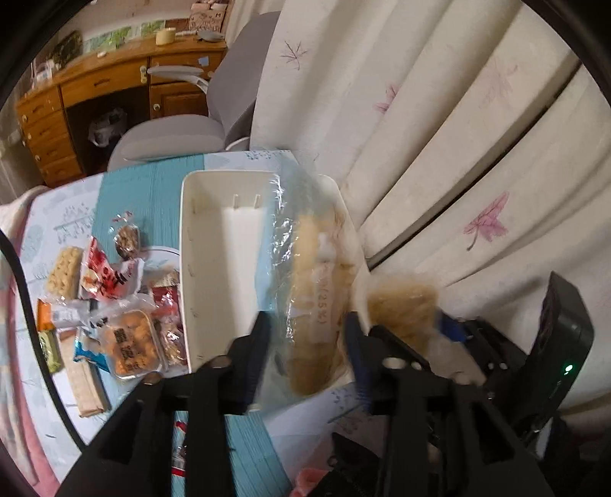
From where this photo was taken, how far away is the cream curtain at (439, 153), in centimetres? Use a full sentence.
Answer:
Seen from the camera, the cream curtain at (439, 153) lies at a depth of 19.6 centimetres.
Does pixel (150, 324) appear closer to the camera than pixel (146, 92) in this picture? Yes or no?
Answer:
Yes.
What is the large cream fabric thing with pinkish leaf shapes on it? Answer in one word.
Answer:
Curtain
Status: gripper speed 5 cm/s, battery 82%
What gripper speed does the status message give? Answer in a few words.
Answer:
5 cm/s
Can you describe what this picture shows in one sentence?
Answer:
A black gripper is near a clear plastic package over a white bin on a table scattered with packaged snacks, with a wooden desk, a grey chair and a leaf-patterned curtain around it.
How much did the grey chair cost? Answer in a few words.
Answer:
Can't tell from the photo.
